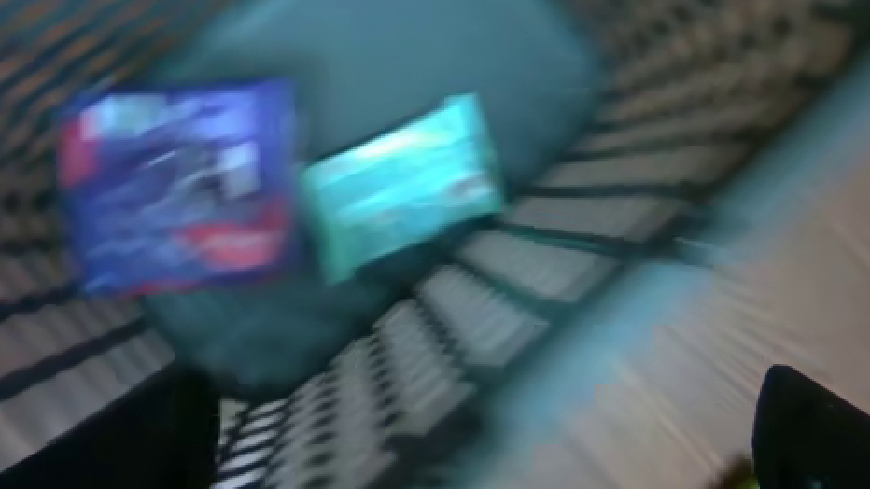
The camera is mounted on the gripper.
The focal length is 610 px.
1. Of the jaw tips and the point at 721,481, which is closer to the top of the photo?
The jaw tips
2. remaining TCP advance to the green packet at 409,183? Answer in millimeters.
301 mm
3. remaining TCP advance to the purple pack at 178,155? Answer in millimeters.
255 mm
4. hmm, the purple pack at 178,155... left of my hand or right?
Left
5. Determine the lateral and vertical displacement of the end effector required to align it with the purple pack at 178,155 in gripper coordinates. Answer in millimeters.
175 mm left; 69 mm down
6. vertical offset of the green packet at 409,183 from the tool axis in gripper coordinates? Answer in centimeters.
11 cm down
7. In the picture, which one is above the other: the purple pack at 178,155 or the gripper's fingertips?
The purple pack at 178,155
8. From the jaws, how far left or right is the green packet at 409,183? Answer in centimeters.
5 cm left
